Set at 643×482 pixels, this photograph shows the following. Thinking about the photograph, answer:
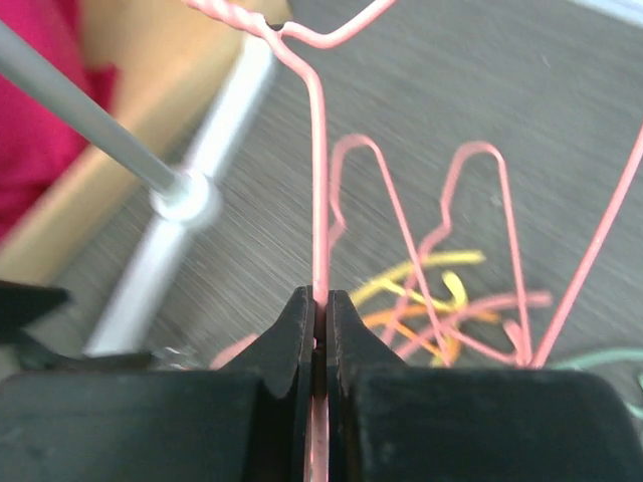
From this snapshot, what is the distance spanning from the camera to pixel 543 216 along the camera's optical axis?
0.345 meters

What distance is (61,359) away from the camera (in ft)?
0.695

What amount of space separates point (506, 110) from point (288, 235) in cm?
22.4

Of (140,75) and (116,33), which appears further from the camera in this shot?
(116,33)

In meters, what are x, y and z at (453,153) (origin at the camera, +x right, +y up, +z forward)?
(0.117, 0.078, 0.382)

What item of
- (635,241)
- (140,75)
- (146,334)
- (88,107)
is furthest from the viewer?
(140,75)

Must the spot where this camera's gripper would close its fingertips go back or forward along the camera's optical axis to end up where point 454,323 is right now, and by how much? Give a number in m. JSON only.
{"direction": "forward", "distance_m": 0.176}

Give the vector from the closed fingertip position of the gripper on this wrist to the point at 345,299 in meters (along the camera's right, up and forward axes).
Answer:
(0.008, 0.003, -0.021)

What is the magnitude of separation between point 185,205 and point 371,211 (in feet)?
0.553

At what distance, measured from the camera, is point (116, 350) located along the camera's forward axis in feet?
1.237

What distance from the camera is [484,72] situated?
40.0cm

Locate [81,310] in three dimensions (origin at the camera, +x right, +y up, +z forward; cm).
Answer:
(-23.3, -6.8, 42.4)

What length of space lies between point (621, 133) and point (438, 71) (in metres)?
0.165

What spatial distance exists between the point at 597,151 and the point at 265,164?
0.291m

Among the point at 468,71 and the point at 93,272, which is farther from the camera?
the point at 93,272

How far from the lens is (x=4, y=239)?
16.39 inches

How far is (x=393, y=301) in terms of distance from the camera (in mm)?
351

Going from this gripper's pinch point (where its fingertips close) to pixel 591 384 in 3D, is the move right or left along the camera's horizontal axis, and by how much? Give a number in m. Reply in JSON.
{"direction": "right", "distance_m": 0.022}

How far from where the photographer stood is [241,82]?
0.442 m

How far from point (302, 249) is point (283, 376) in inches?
12.34

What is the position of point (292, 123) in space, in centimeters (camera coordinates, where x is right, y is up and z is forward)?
(-2.8, 11.7, 43.3)

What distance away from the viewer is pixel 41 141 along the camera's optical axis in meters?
0.410

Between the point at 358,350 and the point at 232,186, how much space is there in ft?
1.180

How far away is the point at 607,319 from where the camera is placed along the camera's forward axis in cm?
31.0

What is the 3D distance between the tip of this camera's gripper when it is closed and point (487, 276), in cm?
23.2

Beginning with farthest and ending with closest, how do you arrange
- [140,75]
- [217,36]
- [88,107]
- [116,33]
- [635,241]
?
[116,33] > [140,75] > [217,36] > [635,241] > [88,107]

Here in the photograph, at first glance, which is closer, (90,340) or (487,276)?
(487,276)
